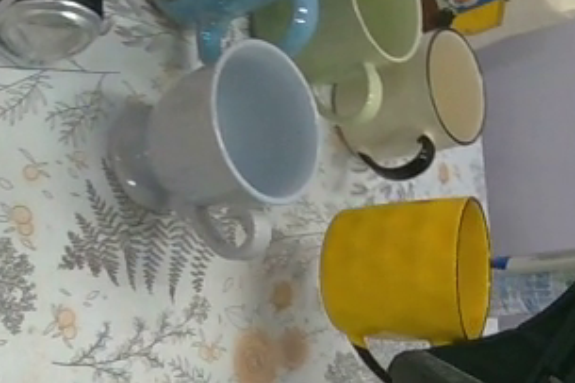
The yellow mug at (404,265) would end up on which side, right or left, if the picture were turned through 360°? right
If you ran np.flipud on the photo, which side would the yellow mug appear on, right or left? right
